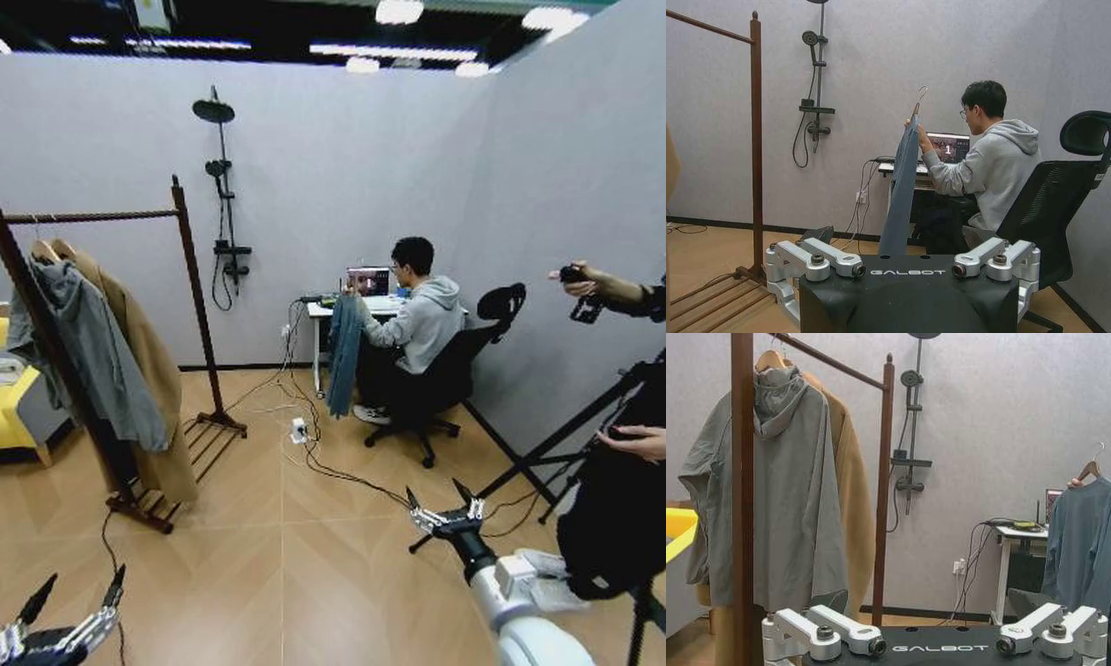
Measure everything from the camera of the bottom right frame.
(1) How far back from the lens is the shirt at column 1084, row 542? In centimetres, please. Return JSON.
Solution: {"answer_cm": 132.3}
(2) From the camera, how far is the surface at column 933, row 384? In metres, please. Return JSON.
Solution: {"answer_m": 2.384}
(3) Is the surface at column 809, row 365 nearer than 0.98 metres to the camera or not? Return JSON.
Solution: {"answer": false}
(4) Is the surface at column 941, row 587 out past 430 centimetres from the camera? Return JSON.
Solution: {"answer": false}
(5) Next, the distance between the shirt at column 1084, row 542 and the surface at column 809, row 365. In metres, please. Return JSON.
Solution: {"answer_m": 2.031}
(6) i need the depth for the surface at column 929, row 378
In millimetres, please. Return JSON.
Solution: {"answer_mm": 2384}
